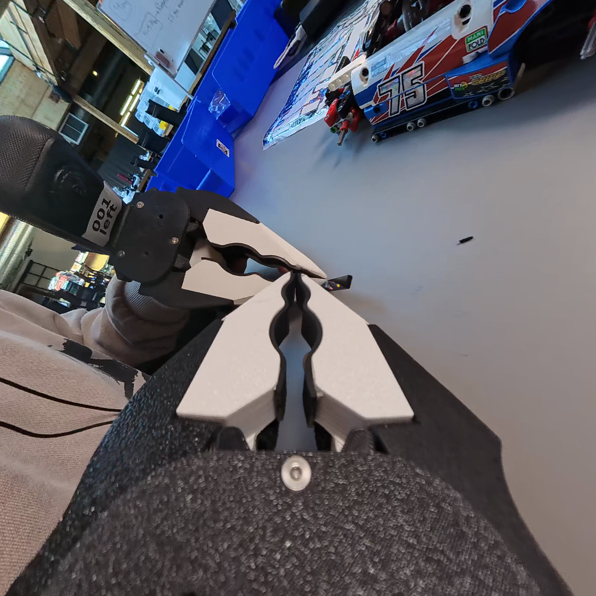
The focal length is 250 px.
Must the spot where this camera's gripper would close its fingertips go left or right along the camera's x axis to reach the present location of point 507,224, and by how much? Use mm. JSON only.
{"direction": "right", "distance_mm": 99}

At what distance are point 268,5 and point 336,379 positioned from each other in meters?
0.745

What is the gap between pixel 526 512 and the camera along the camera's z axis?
3.26 inches

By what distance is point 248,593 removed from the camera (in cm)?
3.7

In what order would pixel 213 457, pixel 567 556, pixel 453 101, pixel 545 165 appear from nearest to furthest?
pixel 213 457
pixel 567 556
pixel 545 165
pixel 453 101

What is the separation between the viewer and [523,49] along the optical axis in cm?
13.5

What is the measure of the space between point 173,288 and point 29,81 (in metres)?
8.129

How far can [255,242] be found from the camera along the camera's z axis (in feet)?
0.597

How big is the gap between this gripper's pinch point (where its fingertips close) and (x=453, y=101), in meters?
0.149

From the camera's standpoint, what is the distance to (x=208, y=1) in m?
2.210

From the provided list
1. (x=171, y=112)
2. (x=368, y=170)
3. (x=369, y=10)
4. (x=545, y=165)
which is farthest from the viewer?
(x=171, y=112)

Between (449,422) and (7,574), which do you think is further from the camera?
(7,574)

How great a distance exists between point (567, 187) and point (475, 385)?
0.094 metres

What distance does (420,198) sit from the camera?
16.0 cm

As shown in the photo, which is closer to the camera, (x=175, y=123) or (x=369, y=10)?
(x=369, y=10)

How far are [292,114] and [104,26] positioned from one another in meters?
5.958

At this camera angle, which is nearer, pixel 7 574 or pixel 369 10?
pixel 7 574

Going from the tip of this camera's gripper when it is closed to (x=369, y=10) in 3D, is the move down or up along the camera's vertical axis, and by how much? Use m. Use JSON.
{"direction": "up", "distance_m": 0.358}

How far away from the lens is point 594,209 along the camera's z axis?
0.099 m

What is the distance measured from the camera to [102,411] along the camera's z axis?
0.208m

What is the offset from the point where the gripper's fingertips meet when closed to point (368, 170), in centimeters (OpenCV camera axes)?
(5.8, -9.1, 5.4)

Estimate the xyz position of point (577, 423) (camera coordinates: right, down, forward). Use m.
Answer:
(0.092, 0.041, 0.082)

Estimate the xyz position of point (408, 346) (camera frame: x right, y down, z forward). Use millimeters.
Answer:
(58, 25, 130)

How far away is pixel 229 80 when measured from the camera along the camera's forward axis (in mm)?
494

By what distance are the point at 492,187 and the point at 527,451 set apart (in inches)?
4.76

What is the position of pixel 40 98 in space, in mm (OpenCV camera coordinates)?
(-5131, -3969, 4976)
